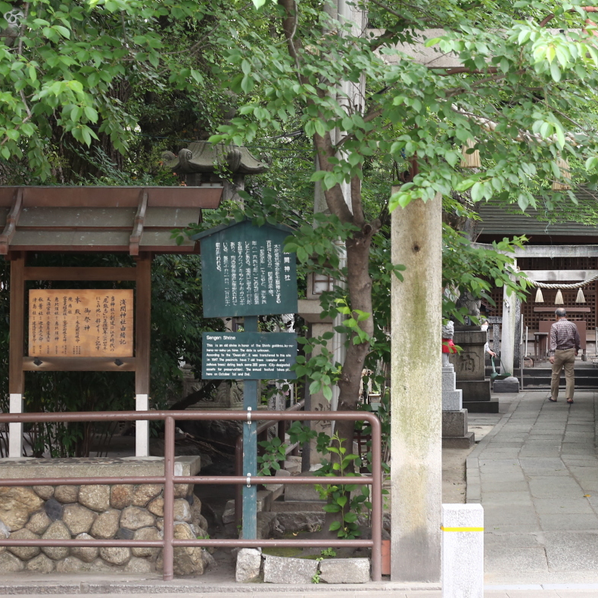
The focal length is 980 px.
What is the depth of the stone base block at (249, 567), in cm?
767.2
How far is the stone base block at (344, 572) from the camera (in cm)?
758.2
